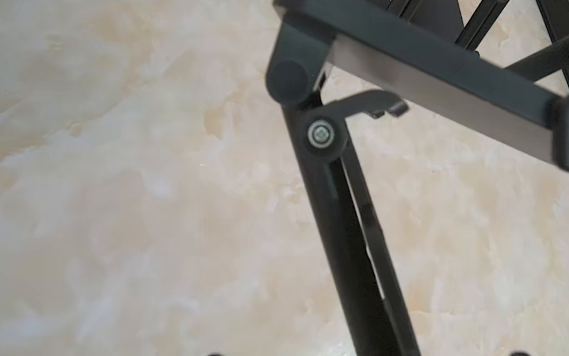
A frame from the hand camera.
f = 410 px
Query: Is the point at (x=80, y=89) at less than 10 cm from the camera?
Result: No.
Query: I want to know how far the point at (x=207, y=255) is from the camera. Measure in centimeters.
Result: 27.7 cm.
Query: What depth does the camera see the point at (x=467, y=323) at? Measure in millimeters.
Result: 341 mm.
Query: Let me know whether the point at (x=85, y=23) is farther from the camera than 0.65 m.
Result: No.
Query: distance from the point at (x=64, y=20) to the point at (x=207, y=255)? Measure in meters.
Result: 0.157 m.
